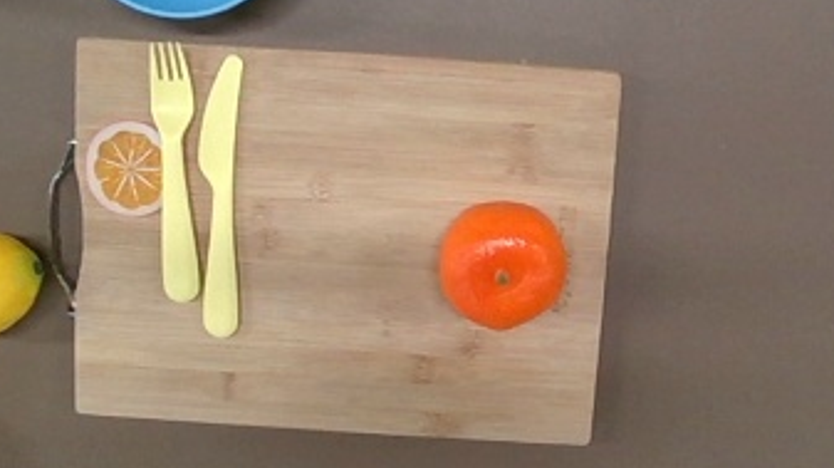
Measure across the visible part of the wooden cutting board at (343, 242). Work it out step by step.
Actual size ≈ 32.2 cm
Opposite edges: (83, 226), (607, 259)
Size in the image = sqrt((607 - 83)^2 + (259 - 226)^2) = 525 px
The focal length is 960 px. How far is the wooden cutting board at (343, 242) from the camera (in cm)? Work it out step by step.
Distance = focal length * actual size / size in the image = 960 * 32.2 / 525 = 58.9 cm
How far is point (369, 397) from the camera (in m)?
0.605
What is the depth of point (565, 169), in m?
0.586
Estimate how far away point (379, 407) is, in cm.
60.6
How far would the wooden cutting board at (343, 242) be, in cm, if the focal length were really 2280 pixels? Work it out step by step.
Distance = focal length * actual size / size in the image = 2280 * 32.2 / 525 = 139.8 cm
